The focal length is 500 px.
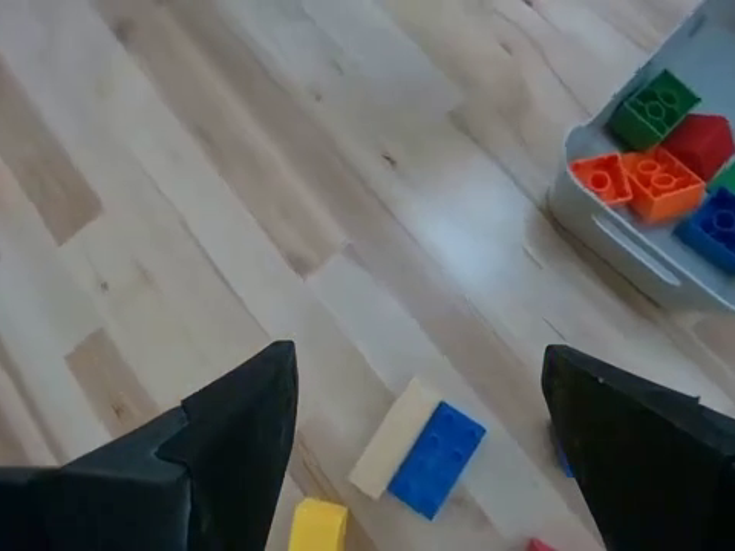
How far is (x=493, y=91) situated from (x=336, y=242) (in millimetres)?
157

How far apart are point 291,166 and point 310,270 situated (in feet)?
0.26

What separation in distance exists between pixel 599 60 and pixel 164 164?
0.33 meters

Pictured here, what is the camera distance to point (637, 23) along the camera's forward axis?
34.7 cm

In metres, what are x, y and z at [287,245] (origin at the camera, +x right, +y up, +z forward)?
(-0.058, 0.021, 0.360)

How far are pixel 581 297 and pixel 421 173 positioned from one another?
137 millimetres

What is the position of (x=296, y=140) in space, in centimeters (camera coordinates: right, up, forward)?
(-5.3, 10.1, 37.3)

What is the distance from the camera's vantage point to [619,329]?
314mm

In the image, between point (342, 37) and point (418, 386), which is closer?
point (418, 386)

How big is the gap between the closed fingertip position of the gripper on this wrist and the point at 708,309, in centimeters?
22.2

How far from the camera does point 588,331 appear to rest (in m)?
0.32

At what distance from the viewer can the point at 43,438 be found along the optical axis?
0.36 metres

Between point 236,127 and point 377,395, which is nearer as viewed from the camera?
point 377,395

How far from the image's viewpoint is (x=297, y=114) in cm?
37.6

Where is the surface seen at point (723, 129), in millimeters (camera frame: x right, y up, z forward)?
(225, 92, 306)

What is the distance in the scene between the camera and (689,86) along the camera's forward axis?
0.33 m

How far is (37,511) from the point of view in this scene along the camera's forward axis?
3.7 cm

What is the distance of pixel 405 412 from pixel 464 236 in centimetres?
12.4

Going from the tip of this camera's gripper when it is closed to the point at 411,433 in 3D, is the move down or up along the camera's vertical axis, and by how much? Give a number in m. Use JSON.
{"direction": "down", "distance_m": 0.080}

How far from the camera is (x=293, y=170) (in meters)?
0.37

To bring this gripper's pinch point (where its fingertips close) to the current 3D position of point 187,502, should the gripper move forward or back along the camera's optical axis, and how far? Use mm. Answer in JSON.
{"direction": "back", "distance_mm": 50}

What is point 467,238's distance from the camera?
34.0 cm

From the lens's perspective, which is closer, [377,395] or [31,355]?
[377,395]

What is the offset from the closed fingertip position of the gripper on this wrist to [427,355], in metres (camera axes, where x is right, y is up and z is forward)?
(0.027, -0.034, 0.221)

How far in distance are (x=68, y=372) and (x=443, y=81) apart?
13.78 inches
